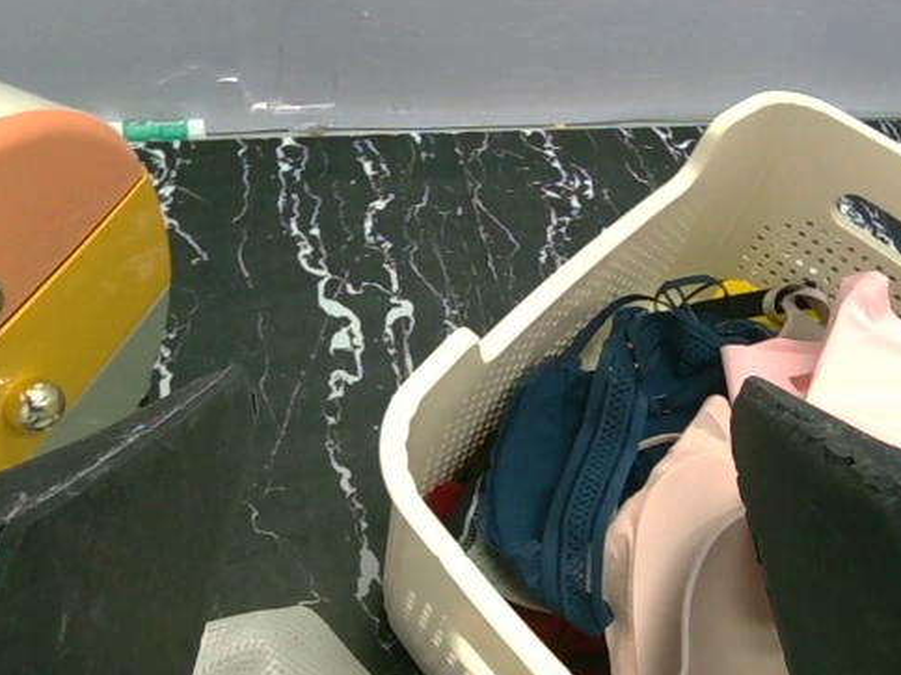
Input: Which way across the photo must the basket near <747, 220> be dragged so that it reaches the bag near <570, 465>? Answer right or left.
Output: Left
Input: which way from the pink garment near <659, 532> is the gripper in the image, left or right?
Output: Left
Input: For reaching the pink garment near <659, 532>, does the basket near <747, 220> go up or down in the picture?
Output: Down
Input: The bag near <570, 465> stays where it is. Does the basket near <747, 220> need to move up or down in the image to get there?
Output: Down
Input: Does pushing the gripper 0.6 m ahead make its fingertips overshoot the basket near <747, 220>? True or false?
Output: True
